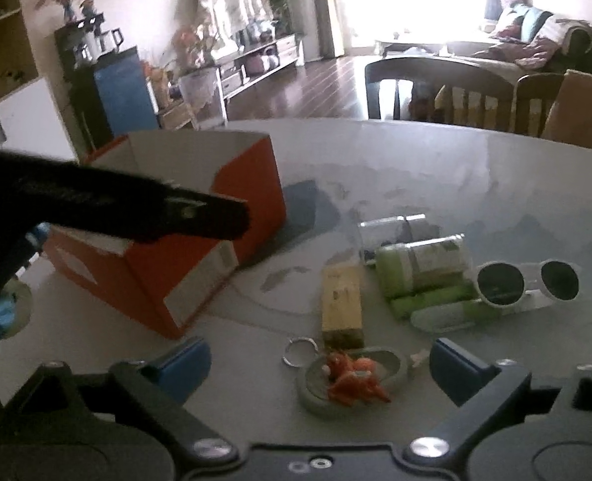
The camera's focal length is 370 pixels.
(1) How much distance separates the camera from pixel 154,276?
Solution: 29.2cm
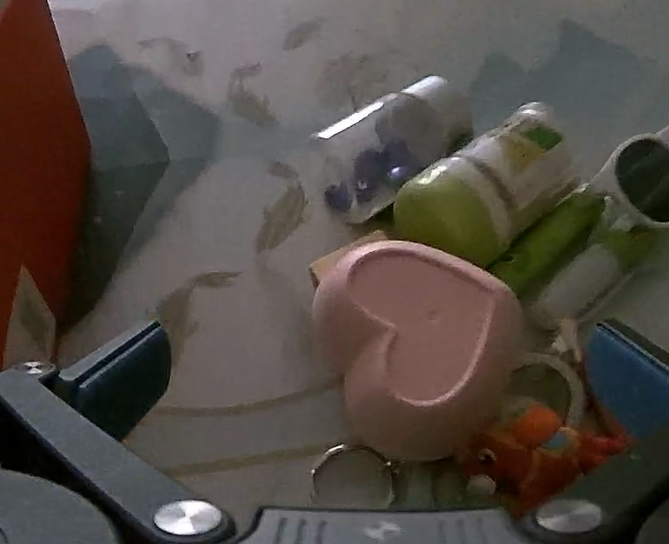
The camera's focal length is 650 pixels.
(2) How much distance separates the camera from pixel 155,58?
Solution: 34.5cm
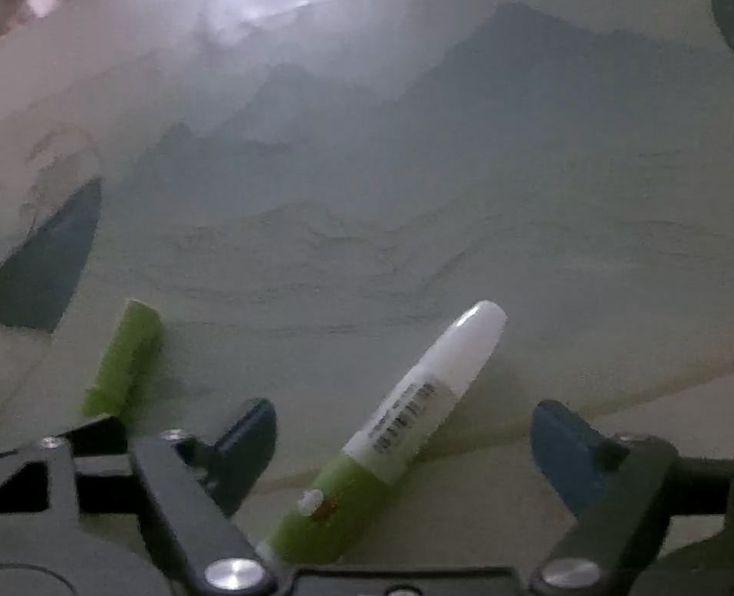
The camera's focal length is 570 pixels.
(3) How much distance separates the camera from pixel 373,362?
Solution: 19.5cm
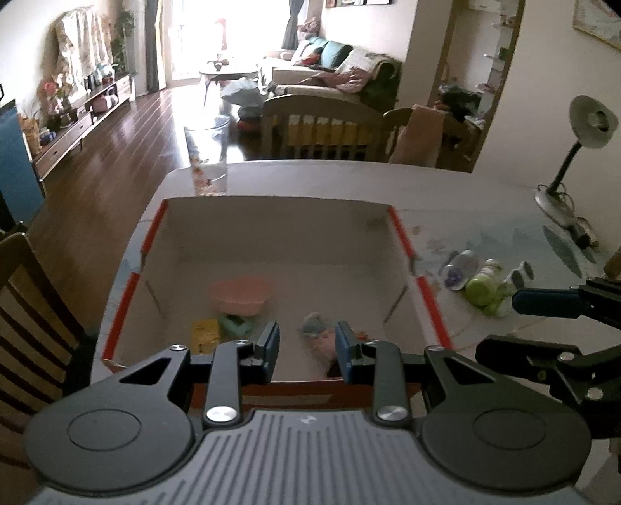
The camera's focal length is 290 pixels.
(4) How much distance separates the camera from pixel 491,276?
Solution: 37.9cm
